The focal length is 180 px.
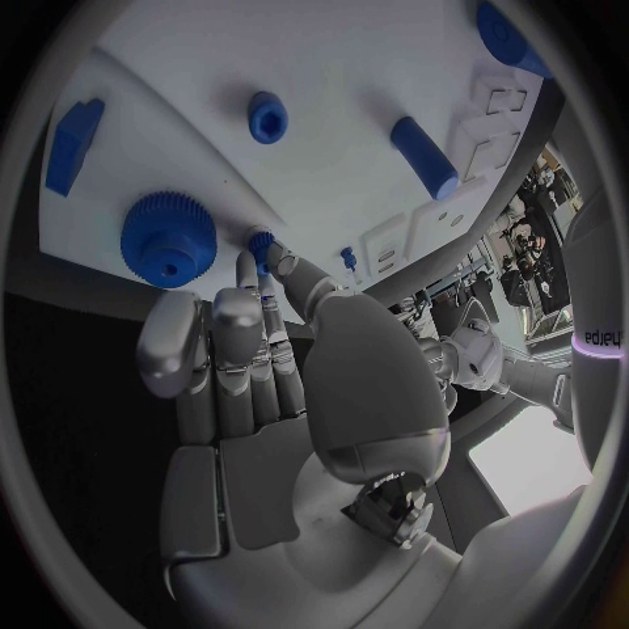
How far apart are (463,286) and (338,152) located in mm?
1714

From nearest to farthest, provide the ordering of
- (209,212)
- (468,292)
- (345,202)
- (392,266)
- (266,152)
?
(266,152)
(209,212)
(345,202)
(392,266)
(468,292)

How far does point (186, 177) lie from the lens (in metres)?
0.07

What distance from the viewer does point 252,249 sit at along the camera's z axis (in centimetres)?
11.8

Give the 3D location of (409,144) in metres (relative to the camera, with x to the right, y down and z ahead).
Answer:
(0.048, -0.066, 0.062)

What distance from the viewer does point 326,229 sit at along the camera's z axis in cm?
14.6

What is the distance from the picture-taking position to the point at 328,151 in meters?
0.08

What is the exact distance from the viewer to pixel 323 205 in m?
0.11

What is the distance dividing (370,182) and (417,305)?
1.73 metres

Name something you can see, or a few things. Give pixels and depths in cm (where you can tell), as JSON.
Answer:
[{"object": "blue block", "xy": [74, 146]}, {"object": "small blue bushing", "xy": [267, 118]}, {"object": "blue gear", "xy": [168, 239], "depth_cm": 7.1}, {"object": "small blue peg", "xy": [262, 241], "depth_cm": 11.4}]

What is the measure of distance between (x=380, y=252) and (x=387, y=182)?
0.328ft

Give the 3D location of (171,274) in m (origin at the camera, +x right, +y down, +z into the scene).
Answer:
(-0.085, -0.020, 0.087)

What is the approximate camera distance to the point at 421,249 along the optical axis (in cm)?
24.5

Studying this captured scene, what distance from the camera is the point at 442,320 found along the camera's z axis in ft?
4.17

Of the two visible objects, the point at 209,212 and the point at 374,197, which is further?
the point at 374,197

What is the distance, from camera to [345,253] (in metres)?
0.18

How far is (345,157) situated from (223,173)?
0.07 meters

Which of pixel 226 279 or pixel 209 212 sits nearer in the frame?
pixel 209 212
